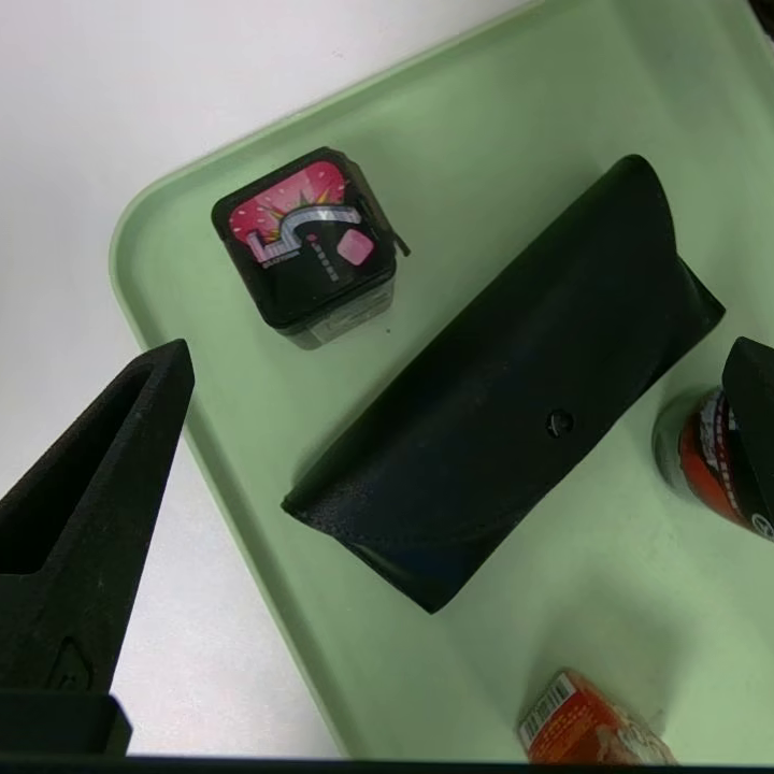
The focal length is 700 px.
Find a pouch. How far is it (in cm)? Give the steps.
Location: (509, 399)
Edge pixels: (450, 321), (587, 454)
Span in the image = sqrt((587 - 450)^2 + (454 - 321)^2) = 191 px
Physical span ≈ 6.7 cm
Depth = focal length * physical span / span in the image = 700 * 6.7 / 191 = 24.6 cm
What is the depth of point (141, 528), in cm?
9.6
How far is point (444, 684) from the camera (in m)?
0.272
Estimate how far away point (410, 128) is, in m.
0.277
